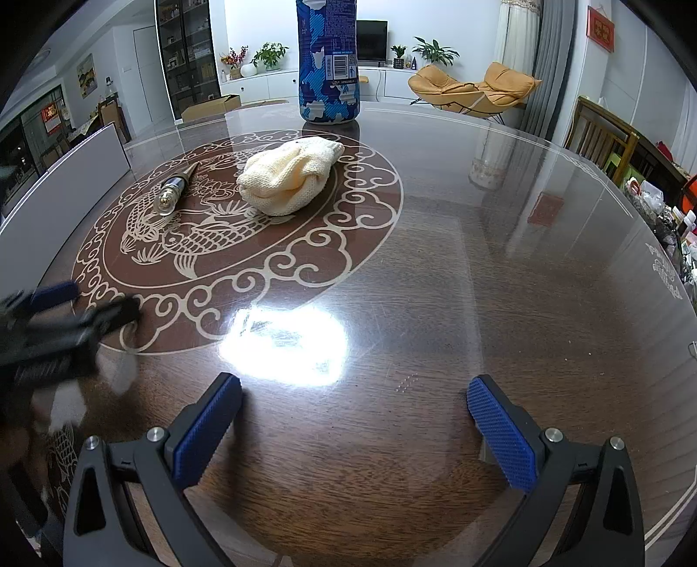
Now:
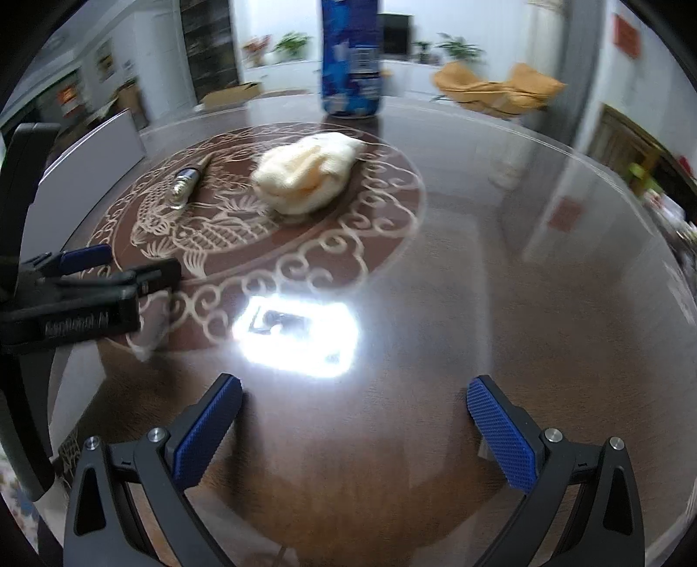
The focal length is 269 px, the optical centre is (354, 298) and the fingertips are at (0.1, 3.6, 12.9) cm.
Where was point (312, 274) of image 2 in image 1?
[300, 269]
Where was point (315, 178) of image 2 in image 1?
[298, 179]
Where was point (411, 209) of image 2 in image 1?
[392, 204]
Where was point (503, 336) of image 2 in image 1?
[492, 331]
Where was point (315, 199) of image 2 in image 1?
[299, 199]
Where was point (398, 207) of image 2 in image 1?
[379, 204]
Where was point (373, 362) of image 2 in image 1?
[365, 356]
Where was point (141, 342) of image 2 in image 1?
[136, 344]
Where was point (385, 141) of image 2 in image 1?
[364, 144]
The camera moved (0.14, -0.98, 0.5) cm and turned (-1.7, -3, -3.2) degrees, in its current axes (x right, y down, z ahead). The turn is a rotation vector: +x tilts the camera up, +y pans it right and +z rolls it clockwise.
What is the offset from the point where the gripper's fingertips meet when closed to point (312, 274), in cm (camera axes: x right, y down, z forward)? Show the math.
In image 1: (300, 269)
Lens distortion: too large to triangulate
Estimated depth ~ 15.9 cm
Right of the camera = (x - centre x) * depth / focal length = (312 - 354) * 15.9 / 269 = -2.5 cm
Down from the camera = (y - centre y) * depth / focal length = (274 - 298) * 15.9 / 269 = -1.4 cm
Offset = (right, down, depth) - fingertips = (-2.5, -1.4, 15.9) - (0.1, 3.6, 12.9) = (-2.6, -5.0, 3.0) cm
Would the fingertips close on that exact spot? no
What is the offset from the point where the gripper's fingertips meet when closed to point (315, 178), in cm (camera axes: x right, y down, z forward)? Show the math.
In image 1: (298, 179)
Lens distortion: too large to triangulate
Estimated depth ~ 17.3 cm
Right of the camera ~ -2.7 cm
Down from the camera ~ -8.3 cm
Offset = (right, down, depth) - fingertips = (-2.7, -8.3, 17.3) - (0.1, 3.6, 12.9) = (-2.8, -11.9, 4.4) cm
Would the fingertips close on that exact spot? no
